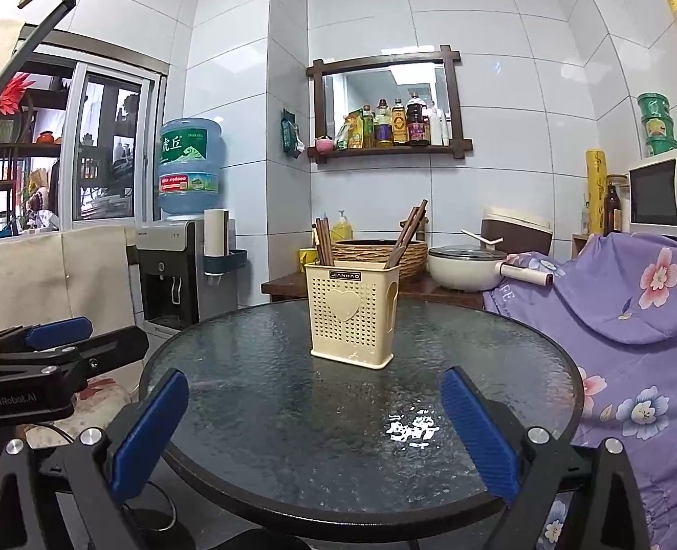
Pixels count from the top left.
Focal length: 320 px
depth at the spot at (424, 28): 118.9 centimetres.
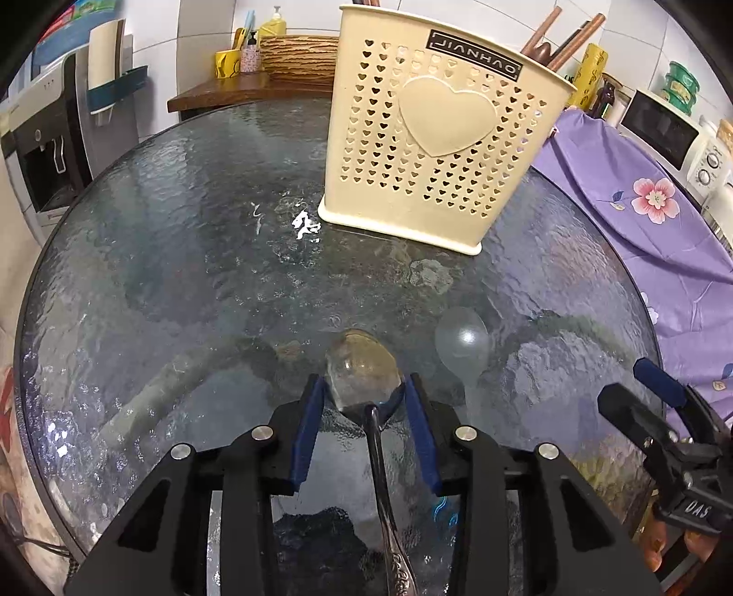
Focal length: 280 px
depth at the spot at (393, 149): 15.4 centimetres.
